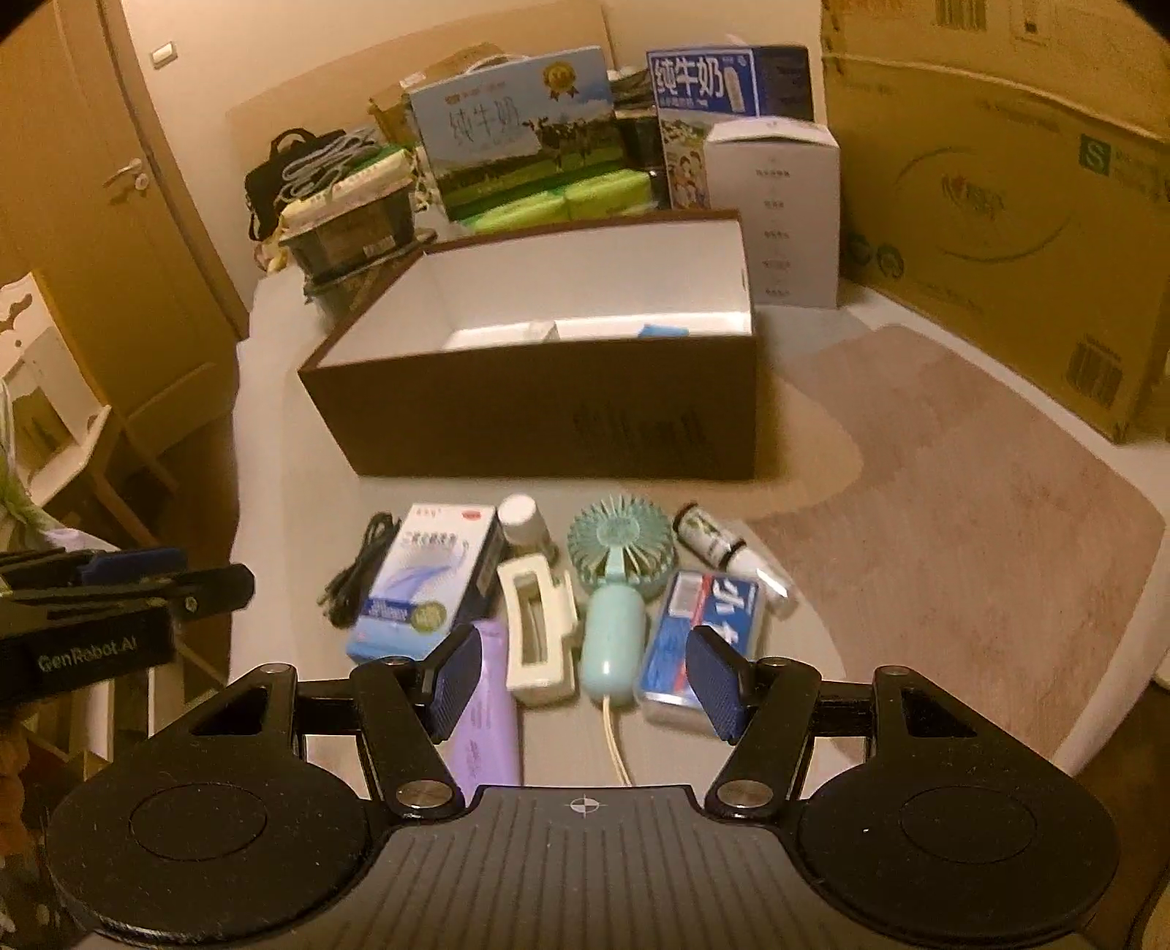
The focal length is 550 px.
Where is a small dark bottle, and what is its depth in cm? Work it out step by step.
Position in the image: (706, 537)
Endpoints: (676, 515), (793, 603)
Span in pixels = sqrt((793 - 676)^2 + (603 - 515)^2) = 146 px
Actual span: about 8.9 cm
Depth = focal length * actual span / span in pixels = 550 * 8.9 / 146 = 33.5 cm
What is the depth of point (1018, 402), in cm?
36.8
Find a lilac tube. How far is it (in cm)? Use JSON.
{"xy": [485, 723], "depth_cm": 27.0}
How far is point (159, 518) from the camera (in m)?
1.350
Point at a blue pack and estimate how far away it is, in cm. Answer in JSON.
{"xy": [669, 647], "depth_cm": 26.9}
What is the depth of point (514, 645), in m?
0.291
